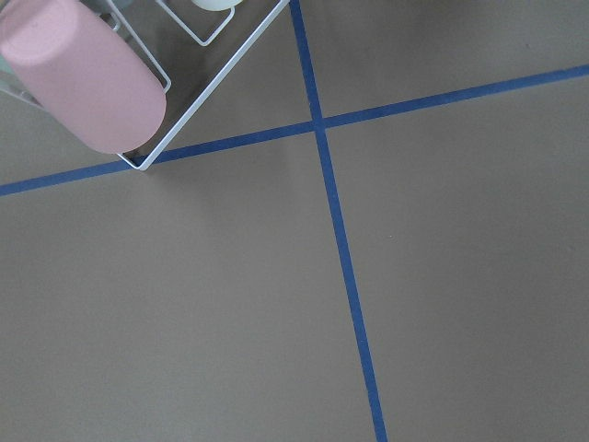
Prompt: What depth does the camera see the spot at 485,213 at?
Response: 39.8cm

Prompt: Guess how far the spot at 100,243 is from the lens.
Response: 40.2cm

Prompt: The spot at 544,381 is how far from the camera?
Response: 39.7cm

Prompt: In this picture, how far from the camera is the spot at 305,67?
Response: 39.9cm

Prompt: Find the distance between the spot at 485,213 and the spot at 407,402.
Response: 19.1cm

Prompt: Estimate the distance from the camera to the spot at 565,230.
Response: 39.7cm

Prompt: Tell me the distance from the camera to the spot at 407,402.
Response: 39.9cm

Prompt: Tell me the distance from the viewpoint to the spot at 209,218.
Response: 40.1cm

